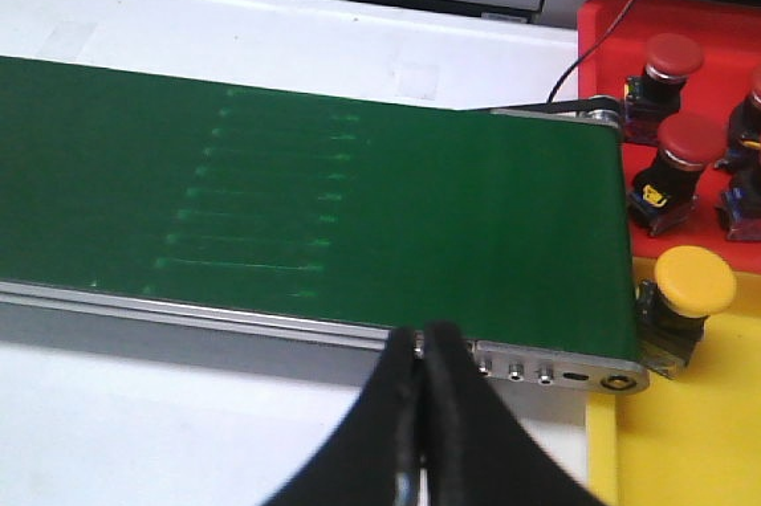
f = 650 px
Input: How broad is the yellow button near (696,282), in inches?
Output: About 1.4 inches
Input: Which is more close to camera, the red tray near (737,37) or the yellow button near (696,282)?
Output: The yellow button
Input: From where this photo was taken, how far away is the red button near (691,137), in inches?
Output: About 14.7 inches
